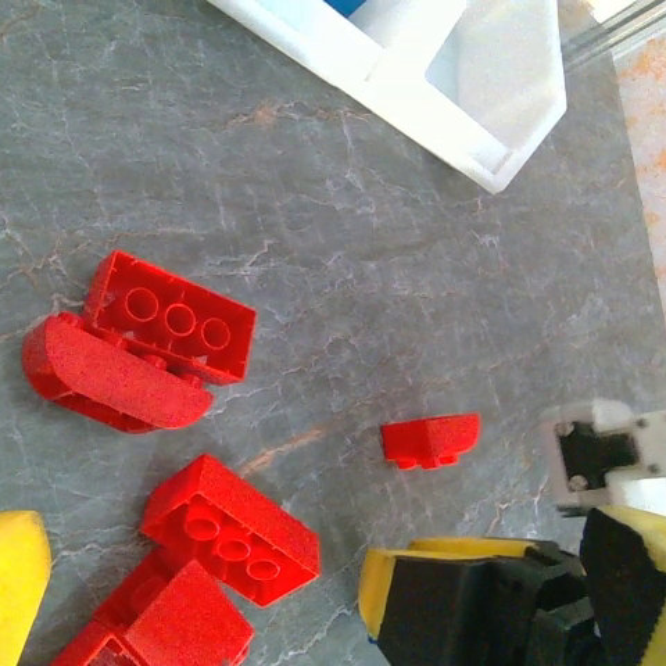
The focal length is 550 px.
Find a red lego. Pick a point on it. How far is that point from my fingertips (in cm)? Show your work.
Where the fingertips would meet: at (310, 536), depth: about 9.4 cm
Red lego: at (210, 519), depth: about 19.5 cm
Forward = object depth - fingertip depth = 19.5 - 9.4 = 10.1 cm
Right of the fingertips: about -3.5 cm
Down from the fingertips: about 3.2 cm
Total distance = sqrt(forward^2 + right^2 + down^2) = sqrt(10.1^2 + (-3.5)^2 + 3.2^2) = 11.2 cm
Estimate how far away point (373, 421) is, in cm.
29.6
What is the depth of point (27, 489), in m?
0.185
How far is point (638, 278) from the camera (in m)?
0.596
